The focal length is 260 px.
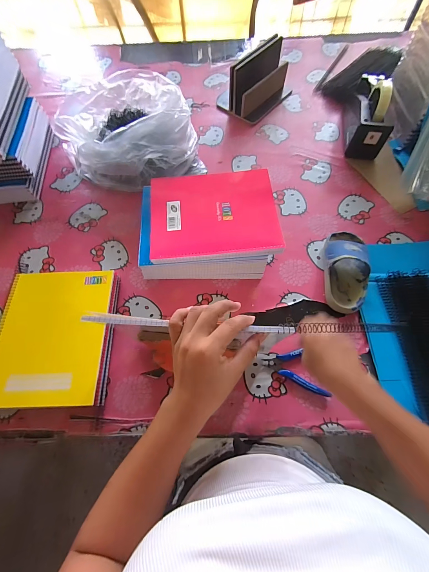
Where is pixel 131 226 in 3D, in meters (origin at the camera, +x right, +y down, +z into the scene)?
(-0.194, -0.140, 0.614)

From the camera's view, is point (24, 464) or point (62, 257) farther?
point (24, 464)

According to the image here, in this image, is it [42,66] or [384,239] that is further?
[42,66]

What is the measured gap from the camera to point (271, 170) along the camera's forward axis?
2.215 ft

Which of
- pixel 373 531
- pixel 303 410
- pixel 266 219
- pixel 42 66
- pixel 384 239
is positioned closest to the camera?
pixel 373 531

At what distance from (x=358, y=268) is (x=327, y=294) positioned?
8.9cm

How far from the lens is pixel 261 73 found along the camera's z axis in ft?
2.395

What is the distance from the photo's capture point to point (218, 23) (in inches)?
51.91

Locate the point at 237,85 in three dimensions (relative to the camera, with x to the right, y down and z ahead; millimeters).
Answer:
(61, -527, 690)

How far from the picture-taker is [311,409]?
449mm

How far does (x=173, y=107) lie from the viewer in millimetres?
561

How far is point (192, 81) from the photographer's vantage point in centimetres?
83.7

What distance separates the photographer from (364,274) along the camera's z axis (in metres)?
0.523

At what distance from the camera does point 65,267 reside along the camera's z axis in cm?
57.9

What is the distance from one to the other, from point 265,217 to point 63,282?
0.435 m

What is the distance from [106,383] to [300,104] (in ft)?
2.936

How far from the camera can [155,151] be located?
584 mm

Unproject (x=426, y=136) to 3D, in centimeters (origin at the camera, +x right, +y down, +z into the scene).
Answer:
(46.2, -32.6, 57.2)

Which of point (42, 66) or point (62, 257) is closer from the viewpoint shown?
point (62, 257)

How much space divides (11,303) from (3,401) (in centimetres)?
18.3

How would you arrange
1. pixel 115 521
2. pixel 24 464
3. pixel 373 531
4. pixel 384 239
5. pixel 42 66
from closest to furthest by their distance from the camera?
pixel 373 531 → pixel 115 521 → pixel 384 239 → pixel 42 66 → pixel 24 464

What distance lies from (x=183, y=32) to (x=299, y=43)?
80.5 cm

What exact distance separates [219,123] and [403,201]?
526mm
